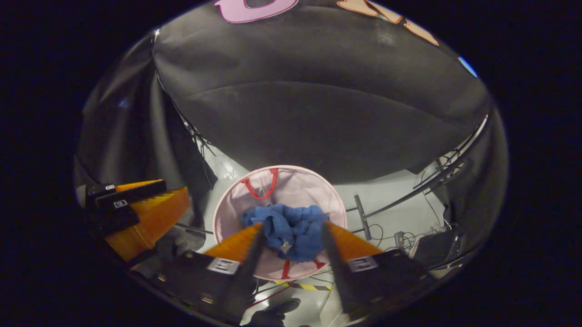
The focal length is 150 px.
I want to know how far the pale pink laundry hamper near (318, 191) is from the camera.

Somewhere near 50.0 cm.

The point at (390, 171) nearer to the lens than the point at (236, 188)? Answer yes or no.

No

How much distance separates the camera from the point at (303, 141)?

Looks like 59.5 cm.

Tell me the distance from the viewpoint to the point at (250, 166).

Maybe 86.2 cm.

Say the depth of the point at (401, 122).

That's 39.3 cm.

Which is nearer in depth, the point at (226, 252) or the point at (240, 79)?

I'd say the point at (226, 252).

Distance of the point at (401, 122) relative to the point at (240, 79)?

Around 57.6 cm.

